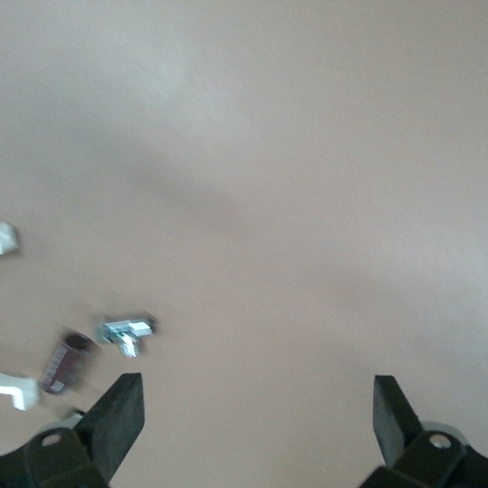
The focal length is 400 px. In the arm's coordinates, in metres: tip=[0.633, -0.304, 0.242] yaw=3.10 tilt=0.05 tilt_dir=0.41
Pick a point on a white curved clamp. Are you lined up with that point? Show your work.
White curved clamp: pixel (0, 241)
Where the gripper would land: (284, 281)
Gap right in the picture ≈ -0.290 m
Gap up in the picture ≈ 0.046 m
Picture right, in the arm's axes = (cos(yaw), sin(yaw)) = (cos(3.10), sin(3.10)) = (-0.999, 0.042)
Picture up, in the arm's axes = (-sin(yaw), cos(yaw)) = (-0.042, -0.999)
Move = gap right × picture right + gap up × picture up = -0.290 × (-0.999, 0.042) + 0.046 × (-0.042, -0.999) = (0.288, -0.058) m
Goal = tip + move = (0.633, -0.304) + (0.288, -0.058) = (0.921, -0.362) m
Length of the move = √(0.288² + (-0.058)²) = 0.294 m
Lined up (within 0.02 m)? 0.294 ≥ 0.02, so no
